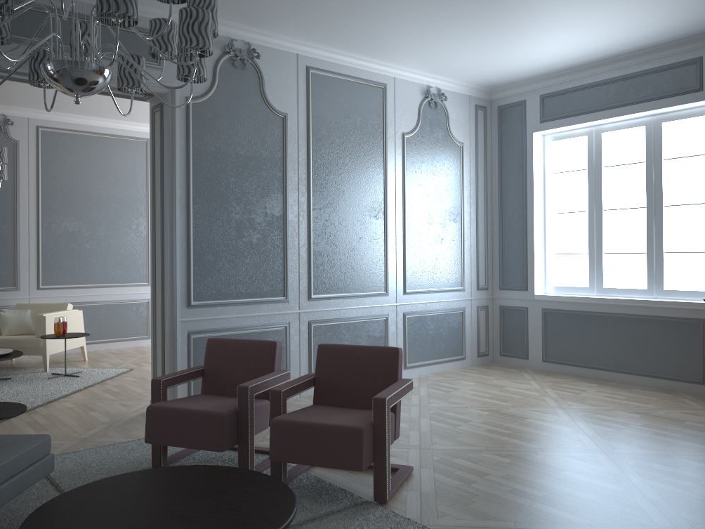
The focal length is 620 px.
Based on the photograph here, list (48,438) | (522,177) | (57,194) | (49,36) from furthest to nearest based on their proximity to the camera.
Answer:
(57,194) > (522,177) > (48,438) > (49,36)

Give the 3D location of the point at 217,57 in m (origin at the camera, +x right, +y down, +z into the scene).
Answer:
(-0.96, -1.46, 4.38)

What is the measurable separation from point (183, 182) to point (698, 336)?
4011 mm

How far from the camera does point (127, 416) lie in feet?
14.0

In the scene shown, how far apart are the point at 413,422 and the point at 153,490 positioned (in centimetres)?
212

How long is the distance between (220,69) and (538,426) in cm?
323

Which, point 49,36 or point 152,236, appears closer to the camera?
point 49,36

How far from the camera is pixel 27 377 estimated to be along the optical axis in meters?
5.67

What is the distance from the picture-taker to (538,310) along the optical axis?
19.4 feet

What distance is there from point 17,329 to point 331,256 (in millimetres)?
3516

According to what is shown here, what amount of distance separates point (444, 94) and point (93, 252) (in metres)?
4.47

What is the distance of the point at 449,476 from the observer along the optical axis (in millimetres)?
3065

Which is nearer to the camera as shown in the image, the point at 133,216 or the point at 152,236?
the point at 152,236

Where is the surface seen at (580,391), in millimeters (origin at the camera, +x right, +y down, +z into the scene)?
(1804, 1005, 4938)

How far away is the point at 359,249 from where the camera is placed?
5213mm

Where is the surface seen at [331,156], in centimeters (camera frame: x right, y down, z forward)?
(-17, -88, 502)

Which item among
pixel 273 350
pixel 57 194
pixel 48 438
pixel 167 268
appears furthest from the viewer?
pixel 57 194

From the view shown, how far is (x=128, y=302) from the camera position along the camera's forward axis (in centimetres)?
763

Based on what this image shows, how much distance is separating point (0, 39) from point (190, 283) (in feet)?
6.96

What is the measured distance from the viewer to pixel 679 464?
322 cm

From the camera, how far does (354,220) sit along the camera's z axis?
517 centimetres

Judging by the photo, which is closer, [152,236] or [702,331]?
[152,236]

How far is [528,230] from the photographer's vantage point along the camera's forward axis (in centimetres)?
598
